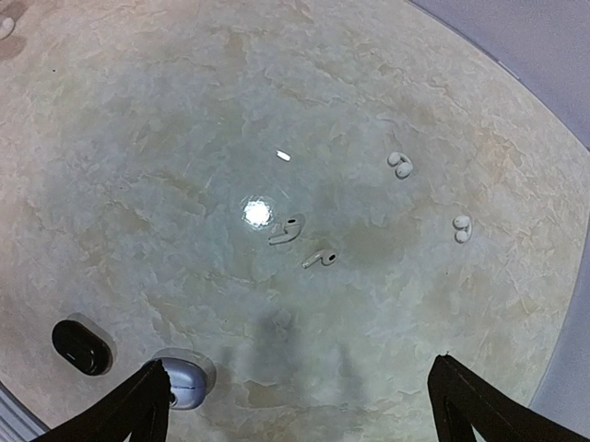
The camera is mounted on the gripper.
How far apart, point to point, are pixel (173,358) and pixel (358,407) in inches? approx. 7.2 inches
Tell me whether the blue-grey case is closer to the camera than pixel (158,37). yes
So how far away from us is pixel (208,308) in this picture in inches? approx. 10.6 inches
